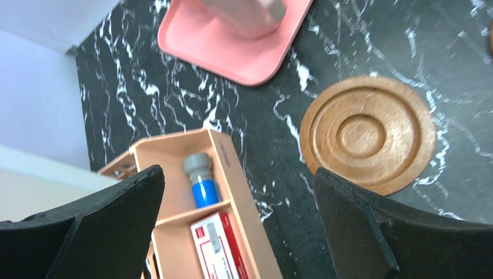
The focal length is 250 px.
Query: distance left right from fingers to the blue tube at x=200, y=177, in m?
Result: Left by 0.043 m
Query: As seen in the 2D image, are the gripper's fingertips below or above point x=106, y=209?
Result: Above
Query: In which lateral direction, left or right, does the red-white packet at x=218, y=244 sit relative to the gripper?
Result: Left
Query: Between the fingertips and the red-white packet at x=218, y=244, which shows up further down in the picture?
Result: The red-white packet at x=218, y=244
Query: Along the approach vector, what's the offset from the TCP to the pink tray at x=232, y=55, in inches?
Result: Around 8.1 in
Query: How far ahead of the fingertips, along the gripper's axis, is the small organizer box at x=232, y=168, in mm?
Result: Around 67 mm
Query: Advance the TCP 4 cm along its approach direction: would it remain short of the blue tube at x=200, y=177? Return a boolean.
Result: True
